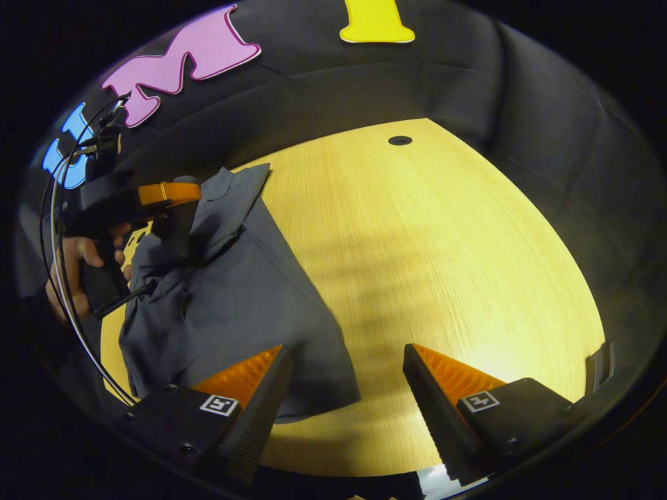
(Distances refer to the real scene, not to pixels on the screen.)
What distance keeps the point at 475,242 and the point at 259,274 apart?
30.4 cm

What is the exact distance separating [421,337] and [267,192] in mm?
415

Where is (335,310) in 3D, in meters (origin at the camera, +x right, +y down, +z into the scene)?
(0.003, 0.080, 0.249)

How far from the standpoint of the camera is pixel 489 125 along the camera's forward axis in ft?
1.413

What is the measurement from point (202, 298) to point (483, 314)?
1.289 ft

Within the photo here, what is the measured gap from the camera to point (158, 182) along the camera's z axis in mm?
503

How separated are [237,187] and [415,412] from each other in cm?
57.2

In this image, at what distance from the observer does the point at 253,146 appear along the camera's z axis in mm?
512

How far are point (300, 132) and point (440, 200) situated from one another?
0.413 m

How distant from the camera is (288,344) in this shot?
0.234 meters

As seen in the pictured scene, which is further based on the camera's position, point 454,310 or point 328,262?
point 328,262

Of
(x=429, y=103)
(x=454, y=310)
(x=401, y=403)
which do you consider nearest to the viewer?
(x=401, y=403)

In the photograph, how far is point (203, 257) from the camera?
0.359m

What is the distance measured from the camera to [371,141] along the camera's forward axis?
1.512ft

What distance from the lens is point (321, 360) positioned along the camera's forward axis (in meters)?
0.213

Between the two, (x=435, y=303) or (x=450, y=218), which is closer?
(x=435, y=303)

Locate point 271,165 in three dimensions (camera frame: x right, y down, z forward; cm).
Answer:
(-16.0, -24.5, 51.7)

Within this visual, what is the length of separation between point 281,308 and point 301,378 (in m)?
0.102

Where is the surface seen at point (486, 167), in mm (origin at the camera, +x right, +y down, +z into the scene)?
(291, -184, 324)

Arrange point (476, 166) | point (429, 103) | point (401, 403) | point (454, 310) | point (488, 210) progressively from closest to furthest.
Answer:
point (401, 403), point (454, 310), point (488, 210), point (476, 166), point (429, 103)

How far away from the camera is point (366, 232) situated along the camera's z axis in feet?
1.004

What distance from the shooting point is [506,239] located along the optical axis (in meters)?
0.236

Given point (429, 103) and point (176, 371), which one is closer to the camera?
point (176, 371)
